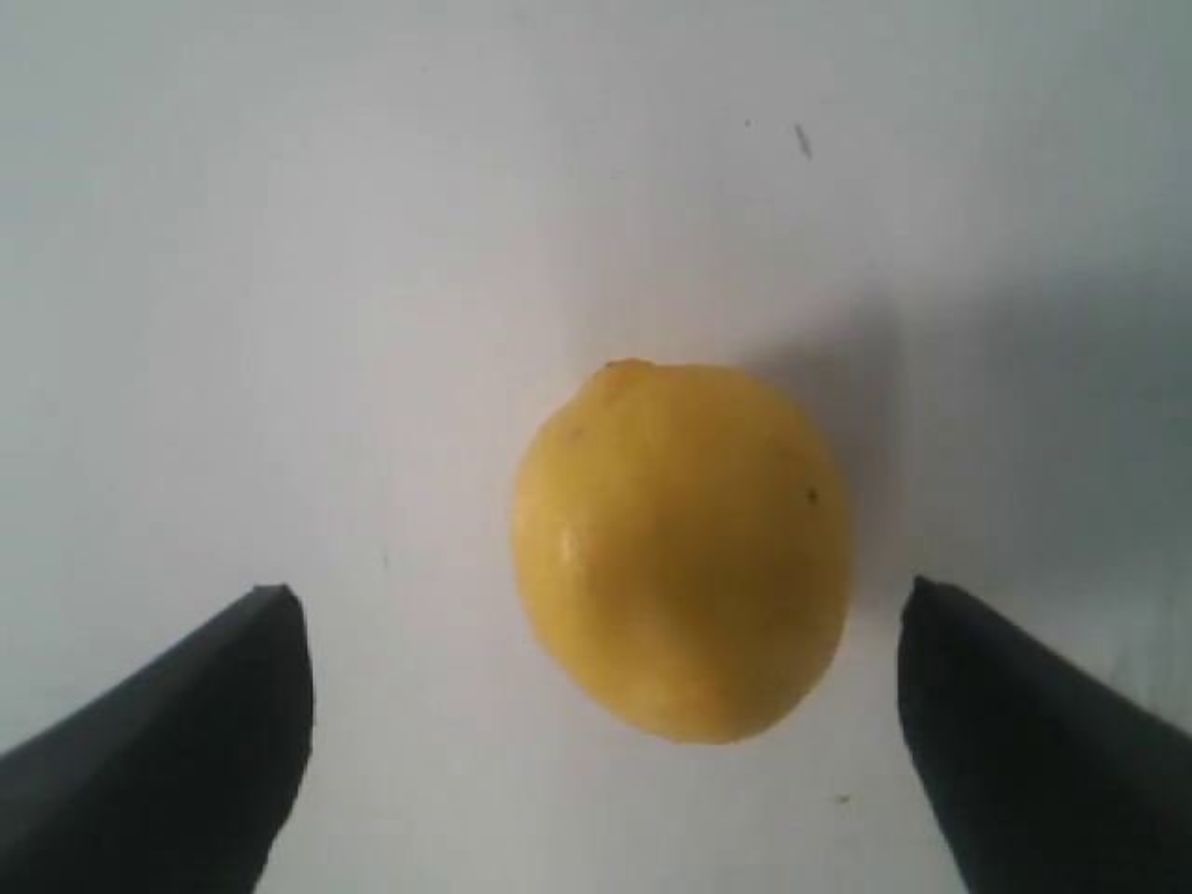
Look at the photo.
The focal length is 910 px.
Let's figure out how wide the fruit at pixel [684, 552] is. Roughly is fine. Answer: 5 centimeters
